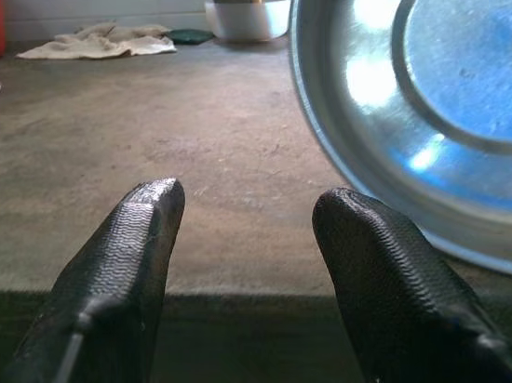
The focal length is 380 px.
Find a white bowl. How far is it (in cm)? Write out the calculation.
Location: (235, 22)
Edge pixels: (248, 4), (248, 41)
Span in the image = 41 − 4 = 37 px
Physical span ≈ 5.2 cm
Depth = focal length × physical span ÷ span in the image = 380 × 5.2 ÷ 37 = 53.4 cm
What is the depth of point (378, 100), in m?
0.168
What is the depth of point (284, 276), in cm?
14.2
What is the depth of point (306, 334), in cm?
14.3
